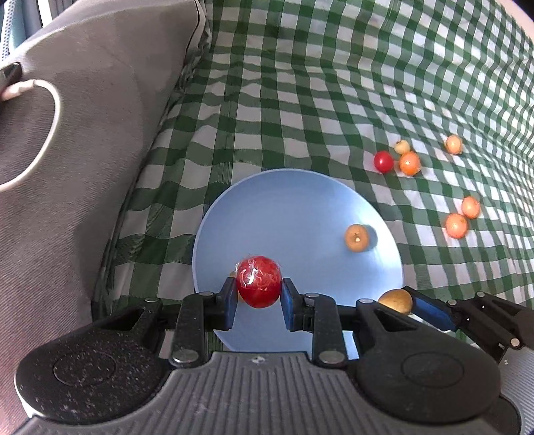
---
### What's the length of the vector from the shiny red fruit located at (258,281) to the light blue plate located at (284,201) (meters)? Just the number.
0.121

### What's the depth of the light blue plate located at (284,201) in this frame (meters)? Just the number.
0.238

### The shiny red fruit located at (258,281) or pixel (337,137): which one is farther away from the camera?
pixel (337,137)

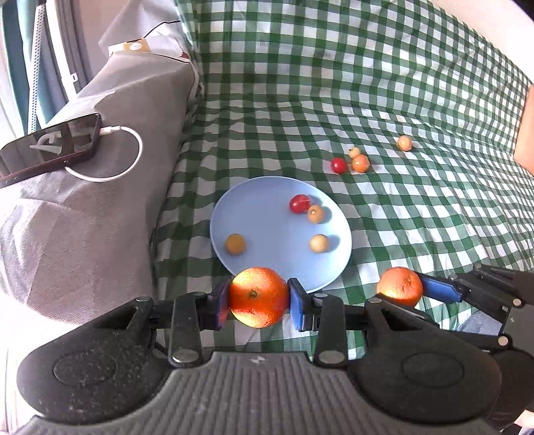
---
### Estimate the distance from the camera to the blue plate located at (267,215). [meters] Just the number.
0.357

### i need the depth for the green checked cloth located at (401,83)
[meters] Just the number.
0.558

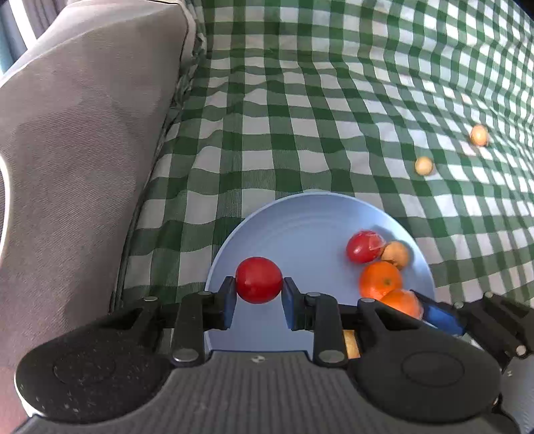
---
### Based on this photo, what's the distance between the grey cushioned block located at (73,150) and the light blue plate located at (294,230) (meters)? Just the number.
0.177

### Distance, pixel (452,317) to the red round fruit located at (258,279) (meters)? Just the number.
0.127

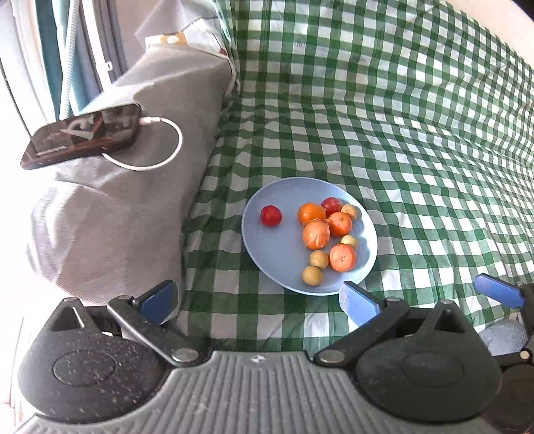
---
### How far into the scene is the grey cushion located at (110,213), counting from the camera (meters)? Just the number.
0.187

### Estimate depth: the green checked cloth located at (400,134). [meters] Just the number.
0.530

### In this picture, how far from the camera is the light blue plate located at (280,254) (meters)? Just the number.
0.320

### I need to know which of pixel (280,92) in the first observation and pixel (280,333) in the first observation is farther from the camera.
pixel (280,92) in the first observation

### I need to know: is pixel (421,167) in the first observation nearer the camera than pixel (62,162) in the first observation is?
no

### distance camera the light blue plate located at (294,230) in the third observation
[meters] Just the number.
0.204

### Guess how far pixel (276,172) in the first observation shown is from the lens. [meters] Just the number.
0.236

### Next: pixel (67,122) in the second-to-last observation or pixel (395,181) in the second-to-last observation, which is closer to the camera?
pixel (67,122) in the second-to-last observation

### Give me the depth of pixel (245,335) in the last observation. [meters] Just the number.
0.261

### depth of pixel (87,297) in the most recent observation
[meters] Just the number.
0.153

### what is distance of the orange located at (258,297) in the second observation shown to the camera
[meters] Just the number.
0.128

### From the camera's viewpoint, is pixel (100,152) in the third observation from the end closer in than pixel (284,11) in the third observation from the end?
yes

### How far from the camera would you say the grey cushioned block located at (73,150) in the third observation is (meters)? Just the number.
0.121

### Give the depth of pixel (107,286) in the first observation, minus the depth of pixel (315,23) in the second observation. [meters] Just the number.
-0.285

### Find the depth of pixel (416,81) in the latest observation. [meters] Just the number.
0.507

